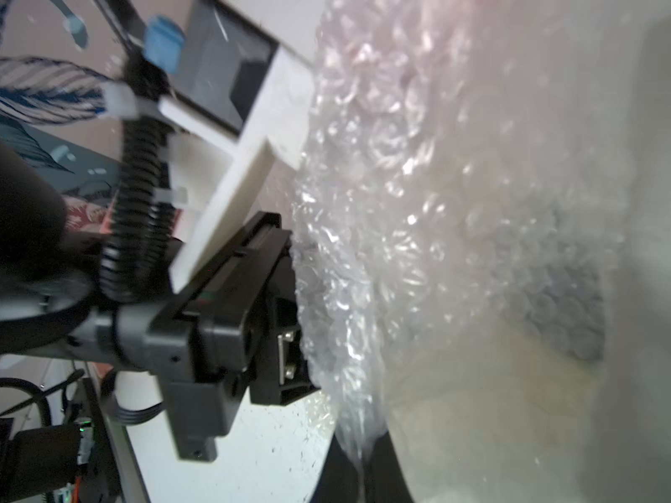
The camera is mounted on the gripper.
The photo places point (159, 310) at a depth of 110 mm.
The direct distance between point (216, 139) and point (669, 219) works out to 163 mm.
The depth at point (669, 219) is 94 mm.
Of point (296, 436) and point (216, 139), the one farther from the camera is point (296, 436).
